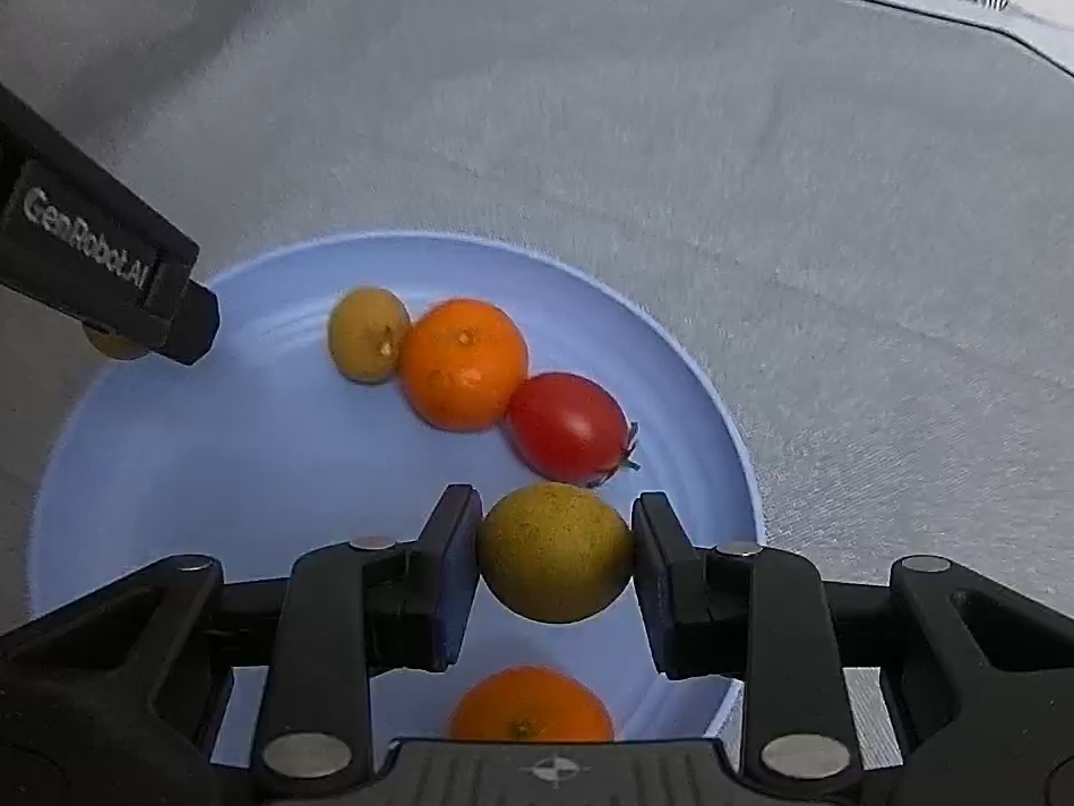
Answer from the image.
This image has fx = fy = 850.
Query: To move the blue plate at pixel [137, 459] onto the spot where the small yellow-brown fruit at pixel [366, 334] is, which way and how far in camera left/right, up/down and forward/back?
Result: 68mm right, 37mm up, 21mm forward
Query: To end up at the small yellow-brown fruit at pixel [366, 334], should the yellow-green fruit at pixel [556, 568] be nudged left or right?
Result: left
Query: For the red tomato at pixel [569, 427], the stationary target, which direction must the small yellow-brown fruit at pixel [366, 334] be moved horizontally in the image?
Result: right
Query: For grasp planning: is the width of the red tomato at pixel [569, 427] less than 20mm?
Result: nope
